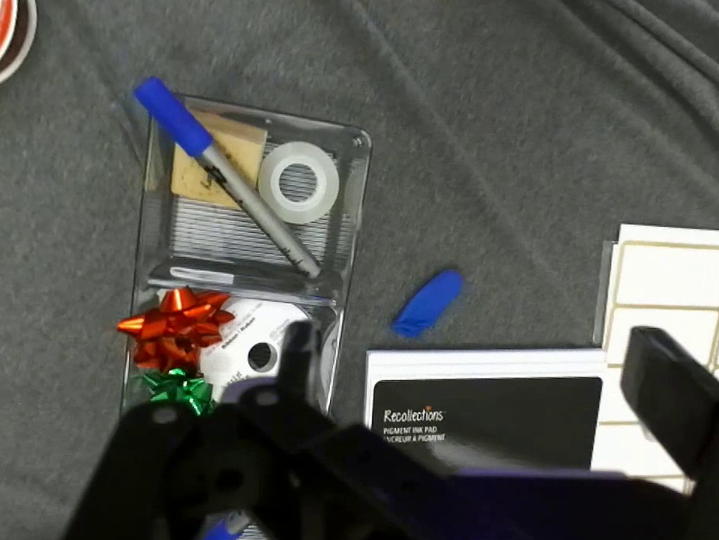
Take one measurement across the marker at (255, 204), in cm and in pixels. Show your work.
Actual span ≈ 16.2 cm
Opposite edges: (142, 83), (319, 271)
Apparent span = √((319 − 142)² + (271 − 83)²) = 258 px
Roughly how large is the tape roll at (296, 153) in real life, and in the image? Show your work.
Actual span ≈ 5.3 cm
Opposite edges: (270, 153), (328, 210)
Apparent span = √((328 − 270)² + (210 − 153)²) = 81 px
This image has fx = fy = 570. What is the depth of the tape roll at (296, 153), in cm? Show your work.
Distance from the camera = focal length × actual span / apparent span = 570 × 5.3 / 81 = 37.3 cm
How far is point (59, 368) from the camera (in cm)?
38.7
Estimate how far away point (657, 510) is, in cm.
8.8
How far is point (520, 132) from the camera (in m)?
0.41
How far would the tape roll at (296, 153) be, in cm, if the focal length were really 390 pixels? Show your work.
Distance from the camera = focal length × actual span / apparent span = 390 × 5.3 / 81 = 25.5 cm
